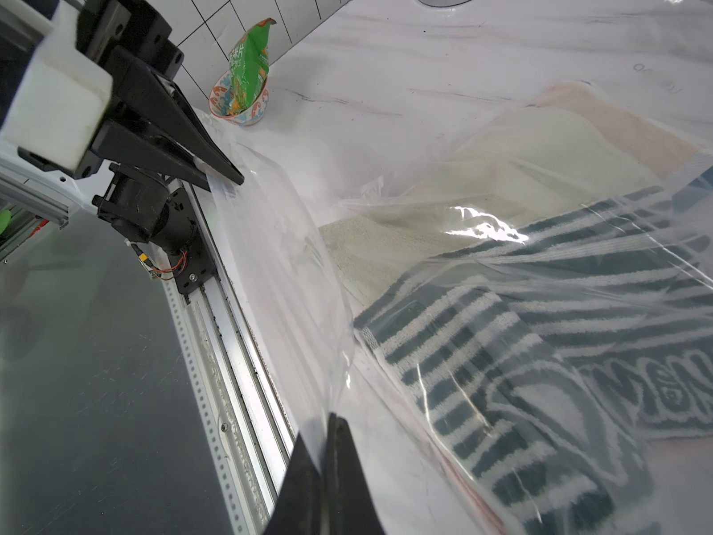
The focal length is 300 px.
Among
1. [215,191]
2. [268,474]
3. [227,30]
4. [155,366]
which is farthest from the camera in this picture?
[227,30]

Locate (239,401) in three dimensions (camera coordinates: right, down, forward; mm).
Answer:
(-153, 162, 375)

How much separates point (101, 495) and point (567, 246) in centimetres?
62.9

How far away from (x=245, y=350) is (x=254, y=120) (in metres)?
0.383

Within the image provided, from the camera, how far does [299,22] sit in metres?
0.652

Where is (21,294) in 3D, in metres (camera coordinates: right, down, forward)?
(-0.662, 0.051, 0.518)

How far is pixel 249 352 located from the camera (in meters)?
0.392

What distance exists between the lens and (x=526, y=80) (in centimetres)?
45.9

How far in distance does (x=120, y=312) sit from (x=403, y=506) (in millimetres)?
489

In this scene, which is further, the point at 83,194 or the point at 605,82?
the point at 605,82

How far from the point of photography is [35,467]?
39.1 cm

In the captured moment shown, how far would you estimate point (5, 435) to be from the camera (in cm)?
41.8

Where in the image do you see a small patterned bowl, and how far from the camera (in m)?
(240, 109), 0.495 m

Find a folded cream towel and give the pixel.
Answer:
(485, 184)

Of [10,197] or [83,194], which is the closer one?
[83,194]

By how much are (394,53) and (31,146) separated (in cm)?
56.3

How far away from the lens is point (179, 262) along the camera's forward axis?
454 millimetres

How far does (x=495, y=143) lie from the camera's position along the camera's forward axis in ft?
1.348

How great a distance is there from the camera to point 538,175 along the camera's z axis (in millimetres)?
377

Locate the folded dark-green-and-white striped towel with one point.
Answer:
(510, 361)
